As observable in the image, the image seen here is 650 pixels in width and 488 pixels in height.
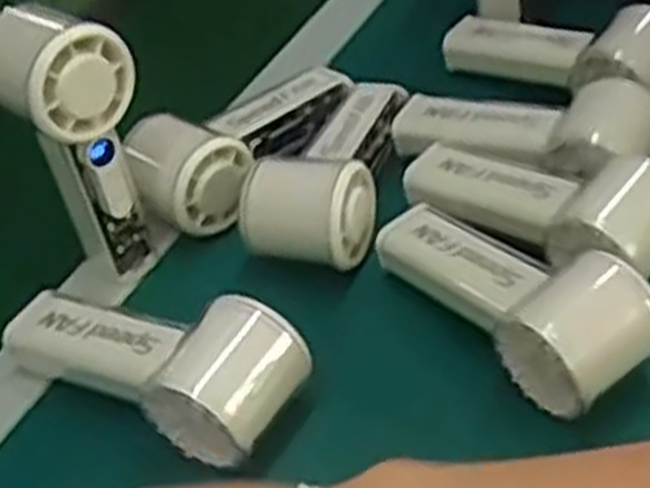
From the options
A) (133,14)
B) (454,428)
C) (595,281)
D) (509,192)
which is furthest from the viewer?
(133,14)

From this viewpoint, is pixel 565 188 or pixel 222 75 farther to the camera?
pixel 222 75

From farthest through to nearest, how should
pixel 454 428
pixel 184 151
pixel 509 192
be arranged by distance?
pixel 184 151 > pixel 509 192 > pixel 454 428

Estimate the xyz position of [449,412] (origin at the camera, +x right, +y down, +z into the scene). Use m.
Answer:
(0.058, 0.079, 0.497)

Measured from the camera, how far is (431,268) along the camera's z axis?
52.8cm

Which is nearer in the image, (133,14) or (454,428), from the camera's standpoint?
(454,428)

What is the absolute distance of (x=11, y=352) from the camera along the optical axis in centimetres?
54.6

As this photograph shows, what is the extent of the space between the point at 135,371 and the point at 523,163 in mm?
239

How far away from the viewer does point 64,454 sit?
54.5cm

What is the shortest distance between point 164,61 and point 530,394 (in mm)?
1332

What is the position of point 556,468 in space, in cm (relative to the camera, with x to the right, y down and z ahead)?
(7.3, 7.1, 33.2)

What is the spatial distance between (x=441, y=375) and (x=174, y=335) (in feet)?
0.42

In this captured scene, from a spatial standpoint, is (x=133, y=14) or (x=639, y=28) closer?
(x=639, y=28)

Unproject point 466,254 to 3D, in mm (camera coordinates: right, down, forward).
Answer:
(70, 5, 521)

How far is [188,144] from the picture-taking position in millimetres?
610

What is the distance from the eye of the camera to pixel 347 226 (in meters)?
0.55

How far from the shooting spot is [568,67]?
63.8cm

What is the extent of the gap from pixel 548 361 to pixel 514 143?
0.18 metres

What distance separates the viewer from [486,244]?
0.52 metres

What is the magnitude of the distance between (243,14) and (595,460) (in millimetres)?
1406

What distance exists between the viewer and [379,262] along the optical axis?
559 mm

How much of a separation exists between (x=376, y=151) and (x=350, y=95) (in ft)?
0.15

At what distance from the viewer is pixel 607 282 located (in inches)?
17.32
